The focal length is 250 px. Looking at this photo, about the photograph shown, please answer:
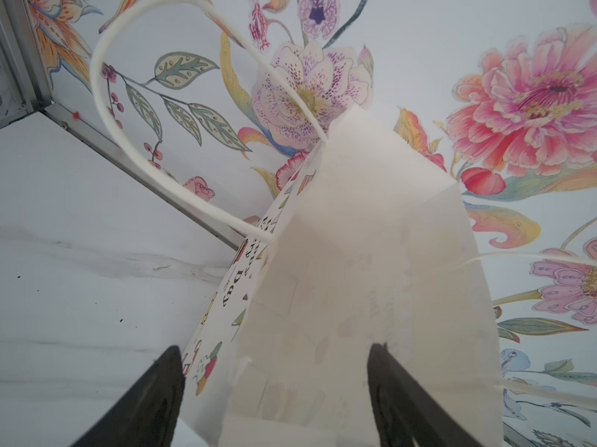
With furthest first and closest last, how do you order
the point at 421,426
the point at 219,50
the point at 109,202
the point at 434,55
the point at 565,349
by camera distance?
the point at 565,349 > the point at 109,202 > the point at 219,50 > the point at 434,55 > the point at 421,426

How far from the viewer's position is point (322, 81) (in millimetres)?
240

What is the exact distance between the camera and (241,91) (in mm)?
268

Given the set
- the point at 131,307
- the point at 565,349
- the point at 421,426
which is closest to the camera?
the point at 421,426

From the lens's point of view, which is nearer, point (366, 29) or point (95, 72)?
point (366, 29)

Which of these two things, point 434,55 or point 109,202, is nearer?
point 434,55

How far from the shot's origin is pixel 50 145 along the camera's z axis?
0.315 metres

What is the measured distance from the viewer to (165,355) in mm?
83

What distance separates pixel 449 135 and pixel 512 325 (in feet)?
1.000

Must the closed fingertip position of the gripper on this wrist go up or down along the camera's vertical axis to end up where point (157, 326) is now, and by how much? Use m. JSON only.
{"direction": "down", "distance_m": 0.069}

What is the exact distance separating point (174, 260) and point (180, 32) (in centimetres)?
25.6

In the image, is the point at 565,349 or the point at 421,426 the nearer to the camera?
the point at 421,426

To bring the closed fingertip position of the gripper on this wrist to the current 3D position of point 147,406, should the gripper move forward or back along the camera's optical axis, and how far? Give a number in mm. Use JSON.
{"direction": "back", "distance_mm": 27}

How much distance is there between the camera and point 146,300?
0.985 ft

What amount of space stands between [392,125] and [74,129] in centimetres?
45.0

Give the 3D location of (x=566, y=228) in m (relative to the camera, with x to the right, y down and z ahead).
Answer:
(0.259, 0.004, 0.269)

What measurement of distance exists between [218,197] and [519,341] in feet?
1.634

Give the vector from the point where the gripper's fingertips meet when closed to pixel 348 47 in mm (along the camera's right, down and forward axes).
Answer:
(51, -189, 121)

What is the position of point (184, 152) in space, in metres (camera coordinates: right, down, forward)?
(-0.167, -0.097, 0.352)

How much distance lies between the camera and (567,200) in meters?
0.251

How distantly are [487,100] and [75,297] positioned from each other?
44.3cm

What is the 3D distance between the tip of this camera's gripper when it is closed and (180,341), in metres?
0.264

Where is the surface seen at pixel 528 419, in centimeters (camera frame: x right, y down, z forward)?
(44.8, 36.0, 54.5)

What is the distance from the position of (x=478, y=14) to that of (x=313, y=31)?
118 millimetres

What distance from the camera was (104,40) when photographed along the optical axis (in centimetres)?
27.1

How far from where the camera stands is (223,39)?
9.37 inches

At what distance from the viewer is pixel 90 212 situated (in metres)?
0.308
